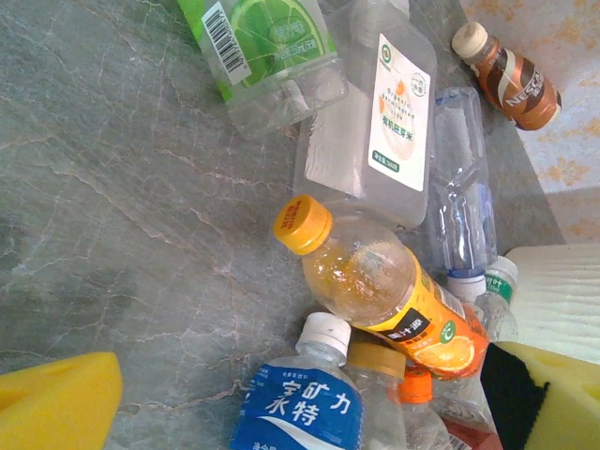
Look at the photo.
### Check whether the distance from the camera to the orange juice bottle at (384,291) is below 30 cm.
Yes.

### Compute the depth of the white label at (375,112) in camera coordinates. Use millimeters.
Approx. 221 mm.

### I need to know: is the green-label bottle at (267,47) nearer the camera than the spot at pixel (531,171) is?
Yes.

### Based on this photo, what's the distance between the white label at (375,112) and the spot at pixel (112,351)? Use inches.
Approx. 7.5 in.

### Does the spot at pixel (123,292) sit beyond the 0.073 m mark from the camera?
Yes.

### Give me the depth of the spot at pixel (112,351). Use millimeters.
Approx. 169 mm.

